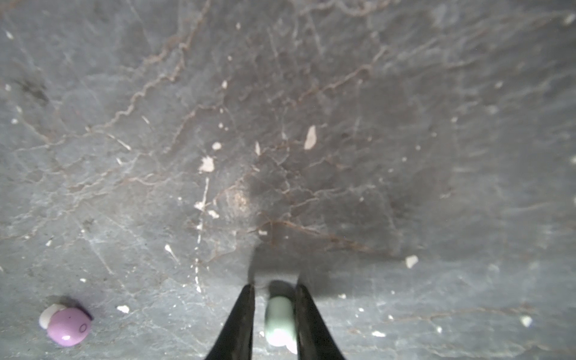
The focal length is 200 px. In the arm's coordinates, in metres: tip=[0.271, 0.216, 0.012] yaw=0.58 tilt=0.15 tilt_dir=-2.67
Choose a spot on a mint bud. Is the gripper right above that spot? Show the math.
Mint bud: at (279, 318)
Where the gripper would land: (273, 295)
Gap right in the picture ≈ 0.004 m
Gap up in the picture ≈ -0.004 m
Picture right, in the arm's axes = (cos(yaw), sin(yaw)) = (cos(0.58), sin(0.58)) = (0.836, 0.548)
Picture up, in the arm's axes = (-sin(yaw), cos(yaw)) = (-0.548, 0.836)
Move = gap right * picture right + gap up * picture up = 0.004 * (0.836, 0.548) + (-0.004) * (-0.548, 0.836) = (0.006, -0.001) m
Goal = tip + move = (0.271, 0.216) + (0.006, -0.001) = (0.277, 0.215) m
Distance to move = sqrt(0.006^2 + (-0.001)^2) = 0.006 m
Lined up (within 0.02 m)? 0.006 < 0.02, so yes
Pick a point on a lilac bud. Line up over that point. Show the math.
Lilac bud: at (69, 327)
Where the gripper would land: (273, 295)
Gap right in the picture ≈ -0.121 m
Gap up in the picture ≈ -0.038 m
Picture right, in the arm's axes = (cos(yaw), sin(yaw)) = (cos(0.58), sin(0.58)) = (0.836, 0.548)
Picture up, in the arm's axes = (-sin(yaw), cos(yaw)) = (-0.548, 0.836)
Move = gap right * picture right + gap up * picture up = -0.121 * (0.836, 0.548) + (-0.038) * (-0.548, 0.836) = (-0.080, -0.098) m
Goal = tip + move = (0.271, 0.216) + (-0.080, -0.098) = (0.191, 0.118) m
Distance to move = sqrt((-0.080)^2 + (-0.098)^2) = 0.127 m
Lined up already (within 0.02 m)? 0.127 >= 0.02, so no
